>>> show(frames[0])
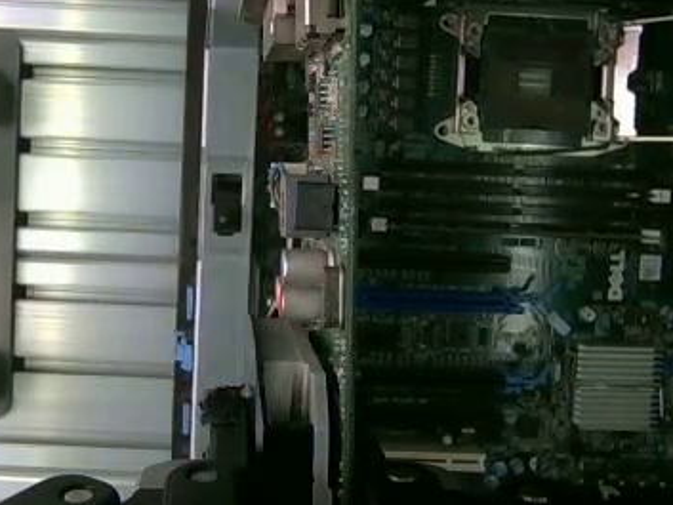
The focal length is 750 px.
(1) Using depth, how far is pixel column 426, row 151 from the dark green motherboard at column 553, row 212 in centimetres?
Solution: 7.4 cm
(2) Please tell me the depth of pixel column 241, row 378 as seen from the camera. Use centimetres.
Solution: 24.0 cm
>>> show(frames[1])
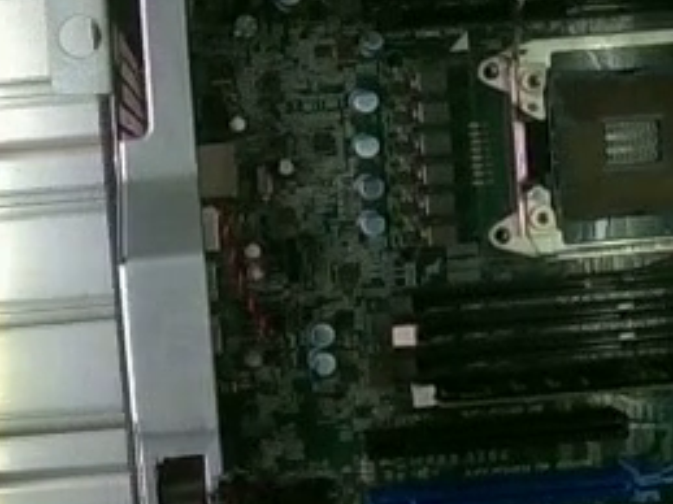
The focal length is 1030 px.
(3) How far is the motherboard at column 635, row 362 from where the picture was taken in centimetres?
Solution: 36.7 cm
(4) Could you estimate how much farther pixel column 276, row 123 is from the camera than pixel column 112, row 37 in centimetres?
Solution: 13.9 cm
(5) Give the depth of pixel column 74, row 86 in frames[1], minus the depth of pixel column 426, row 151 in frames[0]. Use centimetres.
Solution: -18.6 cm
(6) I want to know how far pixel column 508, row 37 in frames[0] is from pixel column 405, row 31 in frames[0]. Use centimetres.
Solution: 5.5 cm
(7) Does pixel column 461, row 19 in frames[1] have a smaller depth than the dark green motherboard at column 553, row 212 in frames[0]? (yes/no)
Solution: yes
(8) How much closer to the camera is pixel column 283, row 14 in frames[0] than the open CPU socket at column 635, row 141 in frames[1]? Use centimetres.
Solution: 21.5 cm
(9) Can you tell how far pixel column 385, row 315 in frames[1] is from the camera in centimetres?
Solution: 35.5 cm
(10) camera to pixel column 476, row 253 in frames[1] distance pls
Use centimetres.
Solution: 35.9 cm
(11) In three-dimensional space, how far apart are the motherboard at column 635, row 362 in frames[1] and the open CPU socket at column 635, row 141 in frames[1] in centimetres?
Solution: 7.6 cm
